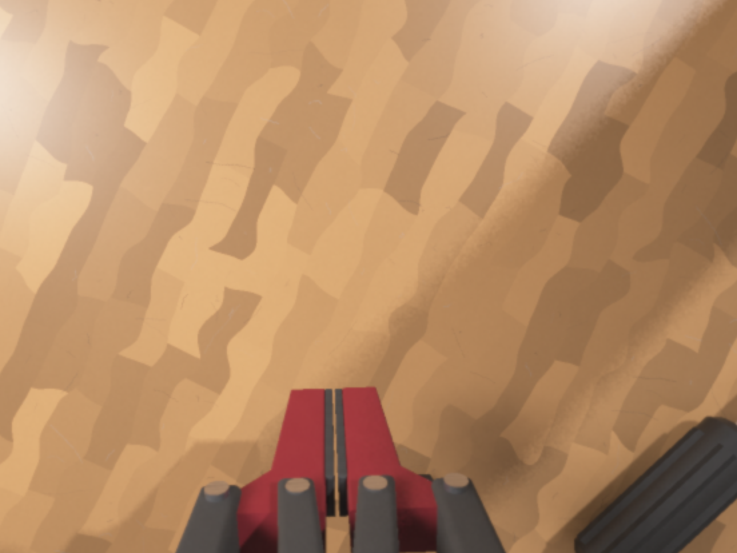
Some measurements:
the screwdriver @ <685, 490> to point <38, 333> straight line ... 0.241 m
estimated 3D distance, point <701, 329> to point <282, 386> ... 0.164 m
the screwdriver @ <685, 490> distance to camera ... 0.209 m
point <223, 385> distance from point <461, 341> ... 0.092 m
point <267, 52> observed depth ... 0.204 m
